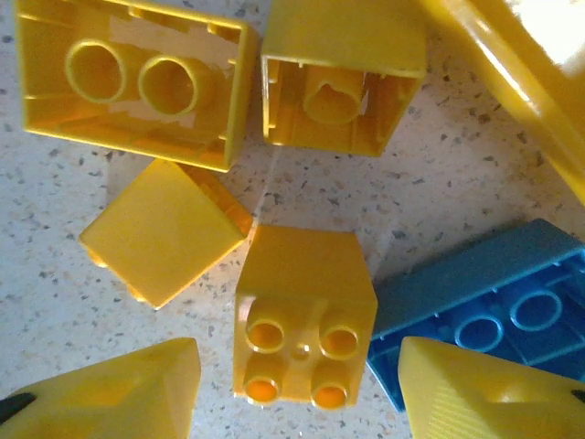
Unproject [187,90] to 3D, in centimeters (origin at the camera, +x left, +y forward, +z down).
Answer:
(2.6, 8.6, -3.2)

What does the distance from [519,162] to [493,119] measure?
0.052 feet

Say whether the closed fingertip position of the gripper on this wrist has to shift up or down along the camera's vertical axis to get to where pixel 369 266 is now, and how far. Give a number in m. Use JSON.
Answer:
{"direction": "up", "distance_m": 0.020}

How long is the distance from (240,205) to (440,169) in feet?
0.198

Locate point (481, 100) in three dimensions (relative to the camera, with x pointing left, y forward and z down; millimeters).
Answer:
(-51, 97, -34)

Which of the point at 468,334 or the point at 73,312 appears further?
the point at 73,312

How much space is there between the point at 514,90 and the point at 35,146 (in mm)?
125

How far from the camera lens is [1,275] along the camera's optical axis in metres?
0.124

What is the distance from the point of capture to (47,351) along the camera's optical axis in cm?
13.6

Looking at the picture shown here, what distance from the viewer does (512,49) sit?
0.201 ft

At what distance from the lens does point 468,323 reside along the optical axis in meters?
0.098

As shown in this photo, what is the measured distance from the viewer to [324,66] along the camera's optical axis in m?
0.074

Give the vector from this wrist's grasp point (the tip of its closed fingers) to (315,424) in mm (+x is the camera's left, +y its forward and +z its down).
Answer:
(-8, 53, 48)

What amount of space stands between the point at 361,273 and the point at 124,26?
0.088 meters

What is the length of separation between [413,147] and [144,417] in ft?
0.302

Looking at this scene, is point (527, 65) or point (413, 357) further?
point (413, 357)

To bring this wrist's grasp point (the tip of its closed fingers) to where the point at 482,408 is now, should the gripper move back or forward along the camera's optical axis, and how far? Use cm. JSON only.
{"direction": "back", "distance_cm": 3.5}

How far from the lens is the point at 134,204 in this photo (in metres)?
0.096

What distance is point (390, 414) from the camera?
0.469 ft

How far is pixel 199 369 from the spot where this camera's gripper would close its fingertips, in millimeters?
27

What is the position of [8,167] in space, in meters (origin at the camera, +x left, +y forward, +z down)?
(0.088, 0.109, -0.017)

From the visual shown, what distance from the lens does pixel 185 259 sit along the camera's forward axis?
0.101 meters

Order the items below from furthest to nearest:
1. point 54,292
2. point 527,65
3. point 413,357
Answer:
1. point 54,292
2. point 413,357
3. point 527,65

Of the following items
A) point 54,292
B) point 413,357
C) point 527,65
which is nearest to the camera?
point 527,65

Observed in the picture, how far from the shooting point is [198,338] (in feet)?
0.431

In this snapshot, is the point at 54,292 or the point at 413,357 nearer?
the point at 413,357
